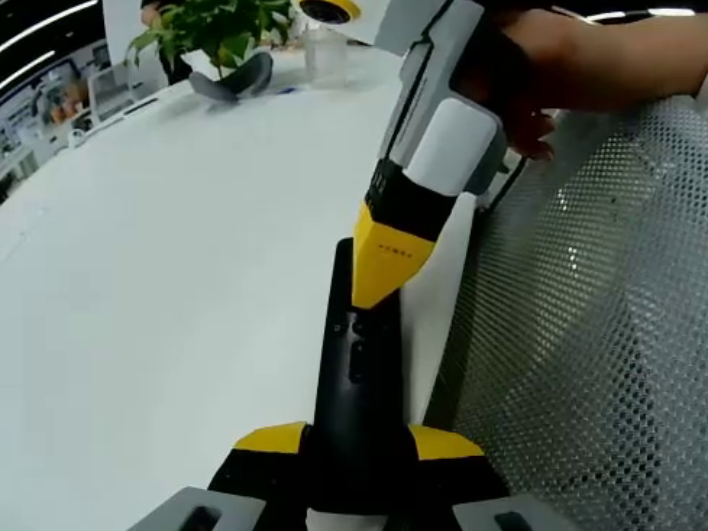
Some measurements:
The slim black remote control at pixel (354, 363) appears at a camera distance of 0.121 m.
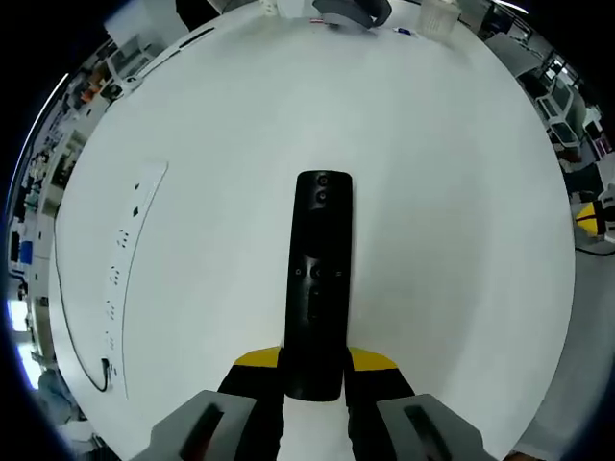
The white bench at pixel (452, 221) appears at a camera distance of 0.137 m.
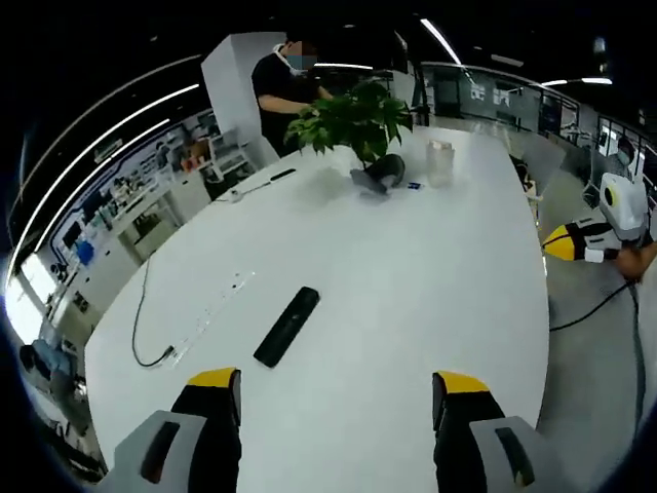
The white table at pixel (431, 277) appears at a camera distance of 0.353 m.
